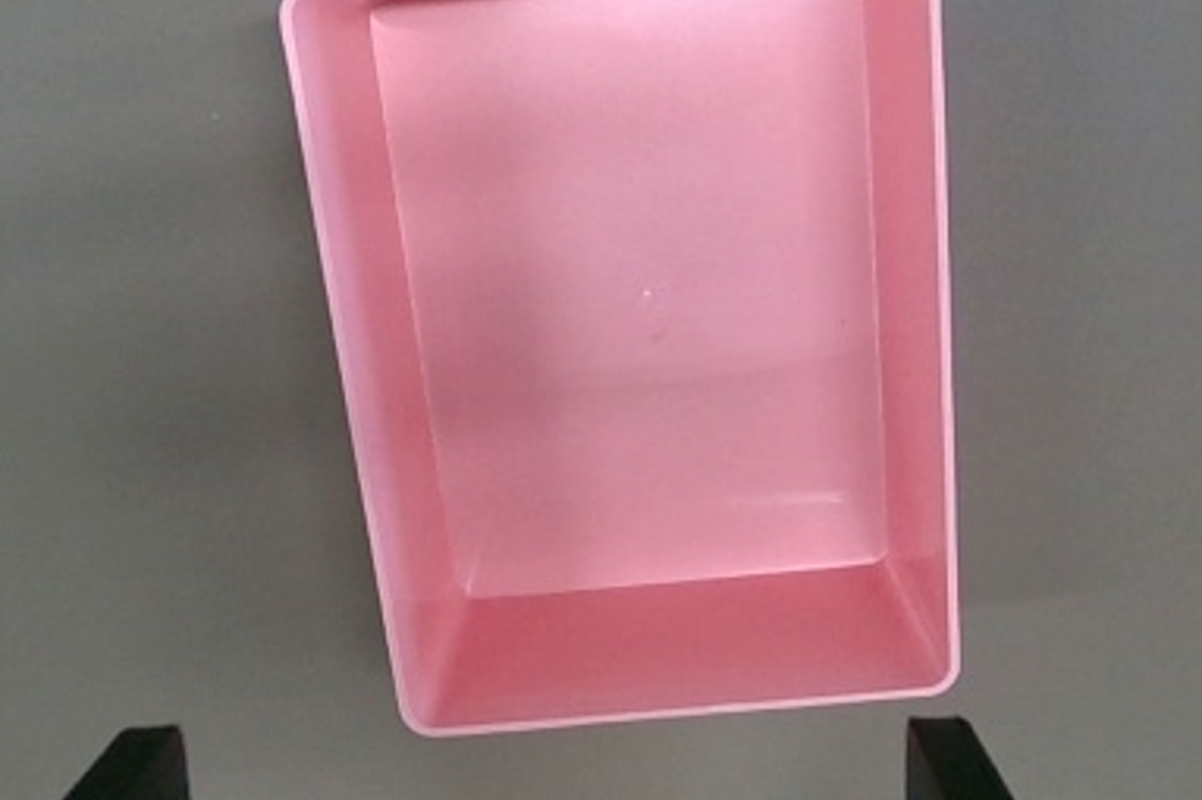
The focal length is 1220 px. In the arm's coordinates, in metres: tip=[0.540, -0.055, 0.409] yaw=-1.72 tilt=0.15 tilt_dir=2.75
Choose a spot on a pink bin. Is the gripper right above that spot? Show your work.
Pink bin: at (626, 186)
Where the gripper would land: (626, 198)
Error right in the image ≈ 0.000 m
Error up in the image ≈ 0.005 m
Image right, in the arm's axes = (cos(yaw), sin(yaw)) = (cos(-1.72), sin(-1.72)) = (-0.149, -0.989)
Image up, in the arm's axes = (-sin(yaw), cos(yaw)) = (0.989, -0.149)
Move = error right · image right + error up · image up = 0.000 · (-0.149, -0.989) + 0.005 · (0.989, -0.149) = (0.005, -0.001) m
New position = tip + move = (0.540, -0.055) + (0.005, -0.001) = (0.545, -0.056) m
Length of the move = √(0.005² + (-0.001)²) = 0.005 m
Lined up (within 0.02 m)? 0.005 < 0.02, so yes
